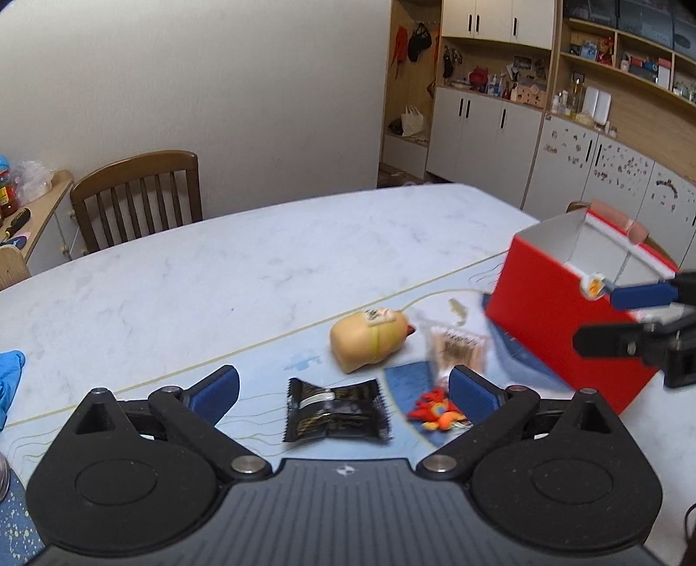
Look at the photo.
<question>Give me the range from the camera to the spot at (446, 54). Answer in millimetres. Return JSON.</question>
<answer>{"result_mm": 2095}</answer>
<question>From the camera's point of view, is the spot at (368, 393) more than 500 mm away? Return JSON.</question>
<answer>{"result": false}</answer>
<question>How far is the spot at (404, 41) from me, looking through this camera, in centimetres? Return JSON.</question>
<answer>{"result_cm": 244.0}</answer>
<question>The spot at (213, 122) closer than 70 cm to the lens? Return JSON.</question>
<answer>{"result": false}</answer>
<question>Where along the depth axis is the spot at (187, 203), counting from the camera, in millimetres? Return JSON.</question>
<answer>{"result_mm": 1007}</answer>
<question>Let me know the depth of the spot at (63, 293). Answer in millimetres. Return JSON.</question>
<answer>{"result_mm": 348}</answer>
